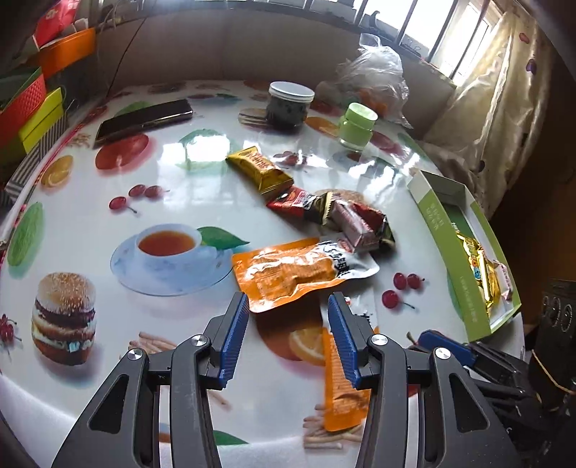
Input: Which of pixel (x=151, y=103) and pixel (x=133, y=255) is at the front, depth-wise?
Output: pixel (x=133, y=255)
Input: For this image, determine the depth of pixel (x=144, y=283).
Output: about 5.7 inches
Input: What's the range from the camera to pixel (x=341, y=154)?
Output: about 11.8 inches
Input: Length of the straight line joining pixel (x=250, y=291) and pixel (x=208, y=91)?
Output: about 16.3 inches
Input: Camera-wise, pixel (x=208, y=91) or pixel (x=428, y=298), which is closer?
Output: pixel (x=428, y=298)
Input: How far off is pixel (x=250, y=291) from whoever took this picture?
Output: about 6.1 inches
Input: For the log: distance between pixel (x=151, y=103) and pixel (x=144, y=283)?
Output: about 14.0 inches
